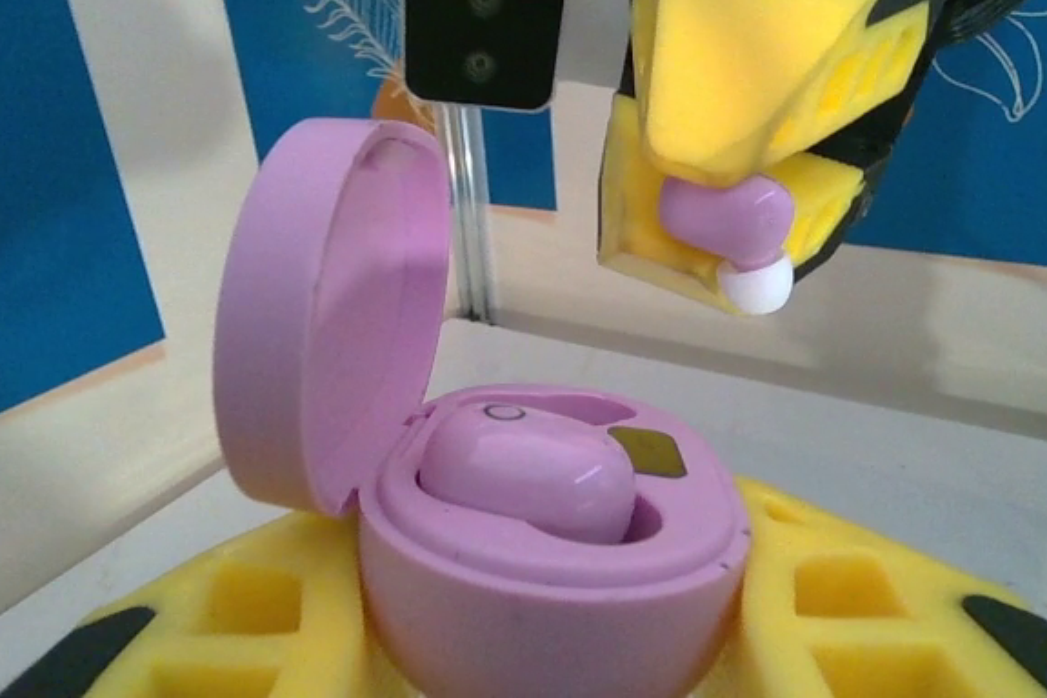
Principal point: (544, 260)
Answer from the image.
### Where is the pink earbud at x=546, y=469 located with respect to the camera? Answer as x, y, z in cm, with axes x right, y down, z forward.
0.0, 1.9, 6.4

